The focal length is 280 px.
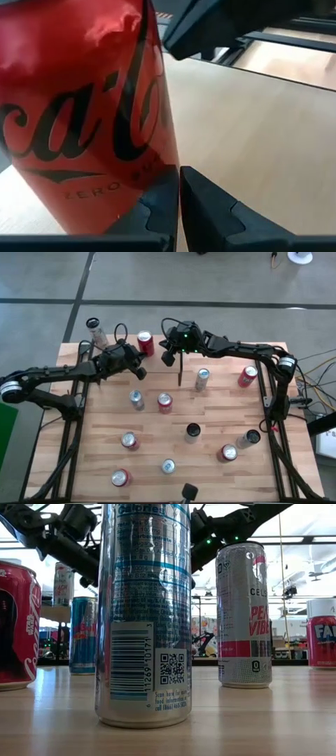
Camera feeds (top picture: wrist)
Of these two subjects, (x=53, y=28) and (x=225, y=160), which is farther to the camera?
(x=225, y=160)

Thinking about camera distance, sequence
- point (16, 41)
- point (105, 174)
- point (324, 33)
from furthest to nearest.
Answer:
point (324, 33) → point (105, 174) → point (16, 41)

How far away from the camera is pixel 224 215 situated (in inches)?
2.62

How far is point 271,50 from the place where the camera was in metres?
0.53

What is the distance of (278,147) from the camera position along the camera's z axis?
6.75 inches

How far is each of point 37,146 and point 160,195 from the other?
38 millimetres

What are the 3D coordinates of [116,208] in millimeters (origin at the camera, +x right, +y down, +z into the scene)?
(-19, 30, 100)

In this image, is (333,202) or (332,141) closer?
(333,202)

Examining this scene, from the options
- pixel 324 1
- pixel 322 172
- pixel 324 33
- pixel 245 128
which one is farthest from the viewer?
pixel 324 33

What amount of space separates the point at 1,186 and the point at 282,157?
6.85 inches

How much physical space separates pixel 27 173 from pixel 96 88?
0.04 meters

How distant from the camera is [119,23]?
70mm

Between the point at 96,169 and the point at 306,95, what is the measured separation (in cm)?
17.4

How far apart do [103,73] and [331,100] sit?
182 millimetres

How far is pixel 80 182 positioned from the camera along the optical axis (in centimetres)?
8.9

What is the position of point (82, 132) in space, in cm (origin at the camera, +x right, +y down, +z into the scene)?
(-2.4, 0.2, 7.8)

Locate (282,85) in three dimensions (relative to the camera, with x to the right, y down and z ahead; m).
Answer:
(0.086, -0.030, 0.217)

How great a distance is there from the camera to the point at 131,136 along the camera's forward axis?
0.287 ft

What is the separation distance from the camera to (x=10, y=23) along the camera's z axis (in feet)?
0.20

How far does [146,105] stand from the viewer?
87 millimetres

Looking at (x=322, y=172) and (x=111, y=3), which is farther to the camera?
(x=322, y=172)

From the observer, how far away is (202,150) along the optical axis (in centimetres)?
17.6

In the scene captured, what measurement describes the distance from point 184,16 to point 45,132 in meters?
0.09
